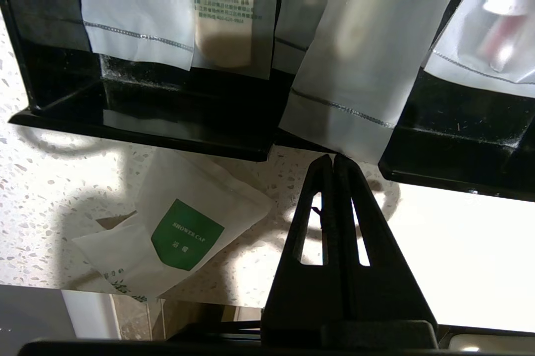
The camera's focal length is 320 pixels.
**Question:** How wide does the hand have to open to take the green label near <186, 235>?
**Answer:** 26 millimeters

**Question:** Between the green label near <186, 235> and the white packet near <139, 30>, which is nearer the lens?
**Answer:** The white packet

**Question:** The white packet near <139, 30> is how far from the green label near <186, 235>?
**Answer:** 89 millimeters

